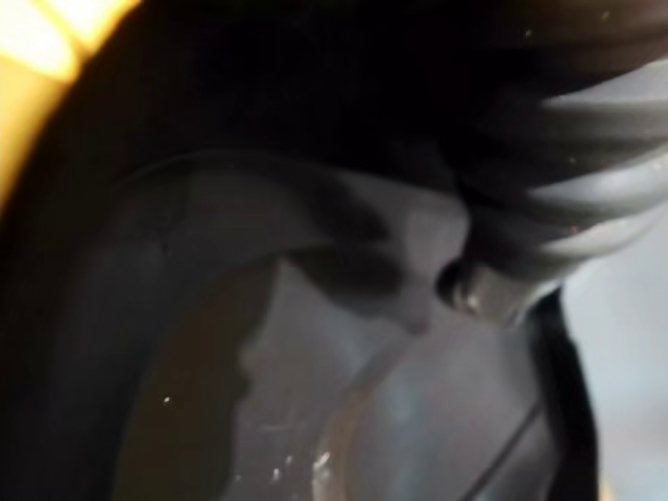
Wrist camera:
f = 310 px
<question>distance from camera to the spot at (404, 380)? Answer in mm. Leave out the unit.</question>
<answer>118</answer>
<question>distance from camera to the spot at (381, 304)? Answer in mm. Leave out the unit.</question>
<answer>117</answer>
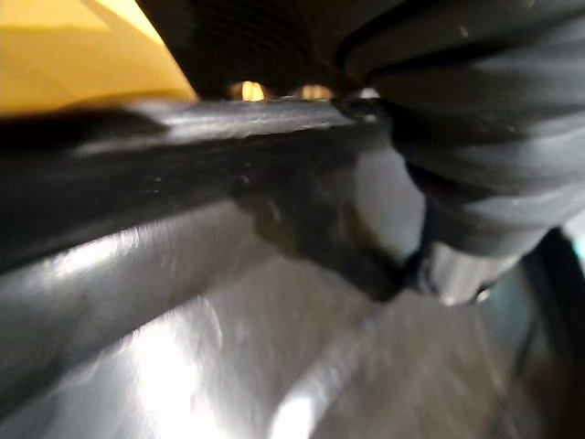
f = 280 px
<question>distance from camera to the spot at (82, 134)? Answer in mm. Leave out the unit.</question>
<answer>62</answer>
<question>distance from camera to the spot at (27, 251)? Answer in mm. Leave out the unit.</question>
<answer>68</answer>
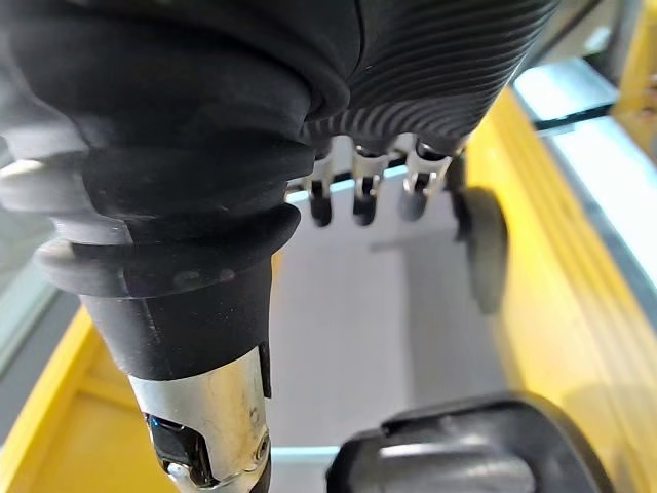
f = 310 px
<question>distance from camera to the spot at (172, 65)? Answer in mm. Leave out the unit.</question>
<answer>43</answer>
<question>distance from camera to the spot at (379, 115)? Answer in mm. Leave out the unit.</question>
<answer>88</answer>
